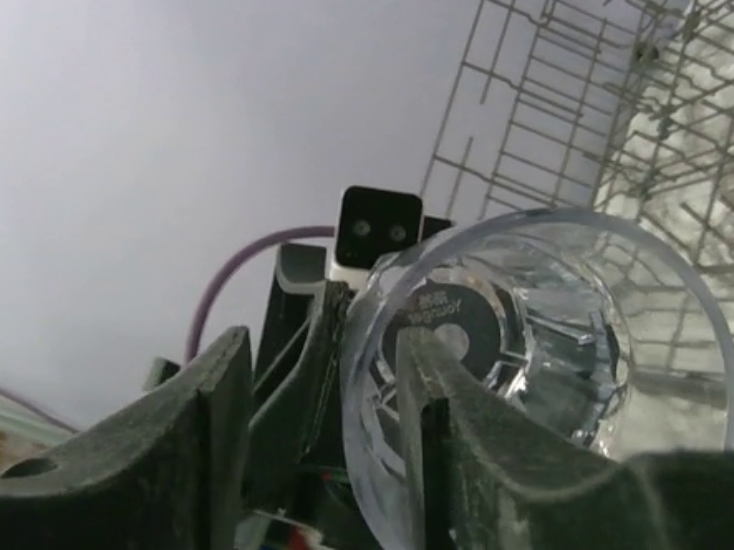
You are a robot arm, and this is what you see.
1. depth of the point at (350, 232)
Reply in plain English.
Looking through the camera, the point at (350, 232) is about 32.4 cm away.
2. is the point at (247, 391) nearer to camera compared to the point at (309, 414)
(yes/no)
Yes
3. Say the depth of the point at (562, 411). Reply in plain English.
The point at (562, 411) sits 19.5 cm from the camera.
